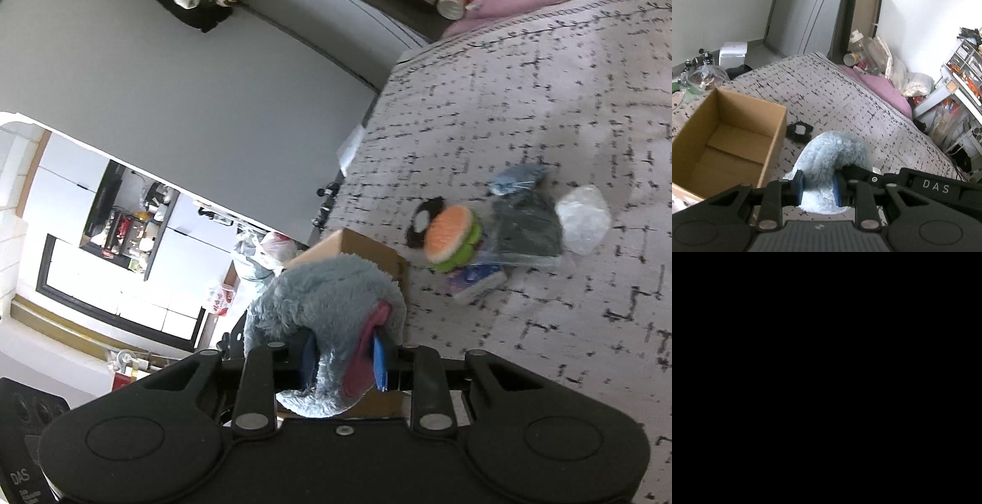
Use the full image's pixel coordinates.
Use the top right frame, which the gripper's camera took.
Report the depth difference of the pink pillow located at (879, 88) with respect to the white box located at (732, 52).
-358mm.
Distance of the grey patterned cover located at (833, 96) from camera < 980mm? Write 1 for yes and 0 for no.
1
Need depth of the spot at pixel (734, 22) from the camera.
1058mm.
